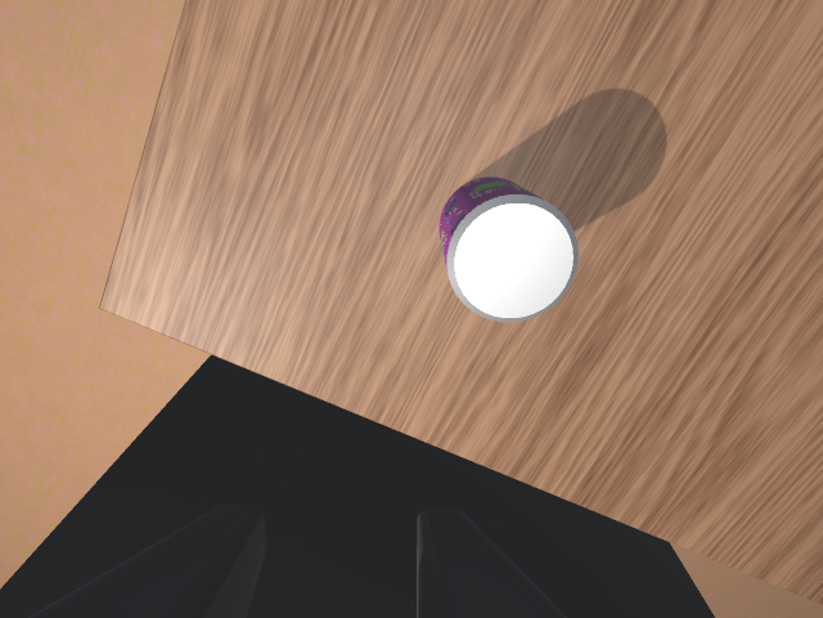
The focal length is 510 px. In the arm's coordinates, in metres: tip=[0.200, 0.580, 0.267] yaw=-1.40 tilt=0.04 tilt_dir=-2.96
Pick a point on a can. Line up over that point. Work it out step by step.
Can: pixel (507, 250)
Where the gripper would land: (401, 204)
Error right in the image ≈ 0.061 m
Error up in the image ≈ -0.009 m
Image right, in the arm's axes = (cos(yaw), sin(yaw)) = (cos(-1.40), sin(-1.40)) = (0.170, -0.985)
Image up, in the arm's axes = (-sin(yaw), cos(yaw)) = (0.985, 0.170)
Move = error right × image right + error up × image up = 0.061 × (0.170, -0.985) + (-0.009) × (0.985, 0.170) = (0.002, -0.062) m
Goal = tip + move = (0.200, 0.580) + (0.002, -0.062) = (0.202, 0.518) m
Distance to move = √(0.002² + (-0.062)²) = 0.062 m
Lined up already (within 0.02 m)? 0.062 ≥ 0.02, so no
